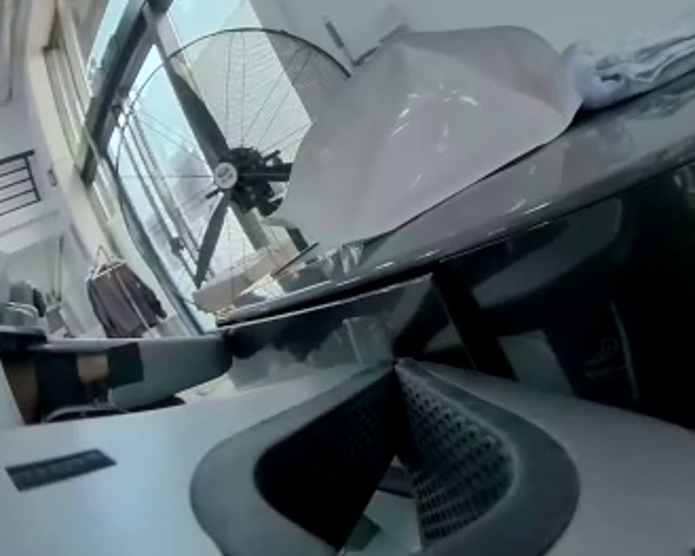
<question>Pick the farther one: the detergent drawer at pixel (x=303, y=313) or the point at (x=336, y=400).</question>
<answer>detergent drawer at pixel (x=303, y=313)</answer>
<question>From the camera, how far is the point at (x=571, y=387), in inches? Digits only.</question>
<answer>3.8</answer>
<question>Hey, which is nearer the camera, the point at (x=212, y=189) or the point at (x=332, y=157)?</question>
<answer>point at (x=332, y=157)</answer>
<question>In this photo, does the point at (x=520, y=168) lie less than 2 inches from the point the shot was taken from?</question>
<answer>no</answer>
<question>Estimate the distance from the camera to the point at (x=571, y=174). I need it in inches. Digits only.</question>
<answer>3.3</answer>
